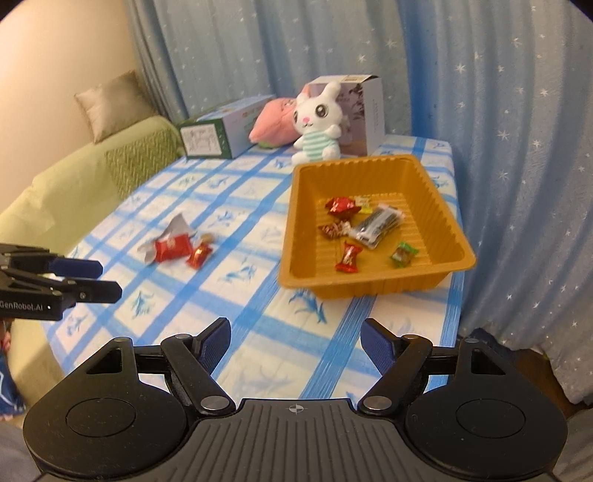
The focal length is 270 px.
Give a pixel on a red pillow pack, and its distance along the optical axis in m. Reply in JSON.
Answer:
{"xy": [171, 249], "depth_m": 0.439}

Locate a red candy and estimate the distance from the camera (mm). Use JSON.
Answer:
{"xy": [348, 258], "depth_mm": 356}

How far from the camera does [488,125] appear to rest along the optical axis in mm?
509

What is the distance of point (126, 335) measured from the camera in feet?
1.125

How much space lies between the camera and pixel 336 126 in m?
0.522

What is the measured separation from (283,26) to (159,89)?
1083 millimetres

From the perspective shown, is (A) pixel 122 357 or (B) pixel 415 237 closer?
(A) pixel 122 357

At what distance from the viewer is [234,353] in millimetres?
302

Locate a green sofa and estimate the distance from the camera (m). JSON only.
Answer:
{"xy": [74, 178], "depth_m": 1.103}

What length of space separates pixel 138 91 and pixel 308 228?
5.690 feet

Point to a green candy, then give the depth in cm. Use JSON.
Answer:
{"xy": [403, 254], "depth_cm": 34.4}

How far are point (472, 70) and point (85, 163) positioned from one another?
1725mm

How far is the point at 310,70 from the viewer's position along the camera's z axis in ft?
2.551

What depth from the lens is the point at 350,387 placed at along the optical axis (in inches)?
9.86

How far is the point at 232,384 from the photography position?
274 mm

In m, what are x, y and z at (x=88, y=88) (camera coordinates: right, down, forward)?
(-1.316, -1.069, 1.144)

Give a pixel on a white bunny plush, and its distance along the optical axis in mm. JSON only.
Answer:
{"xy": [319, 122], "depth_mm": 525}

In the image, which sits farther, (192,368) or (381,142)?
(381,142)

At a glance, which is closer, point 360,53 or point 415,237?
point 415,237

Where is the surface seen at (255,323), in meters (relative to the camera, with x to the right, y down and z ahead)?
(-0.049, 0.082, 0.330)

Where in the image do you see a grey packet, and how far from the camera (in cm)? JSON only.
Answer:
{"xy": [376, 226], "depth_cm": 37.8}

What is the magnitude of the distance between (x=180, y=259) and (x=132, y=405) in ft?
1.417

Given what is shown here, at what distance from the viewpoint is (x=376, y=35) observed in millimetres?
523
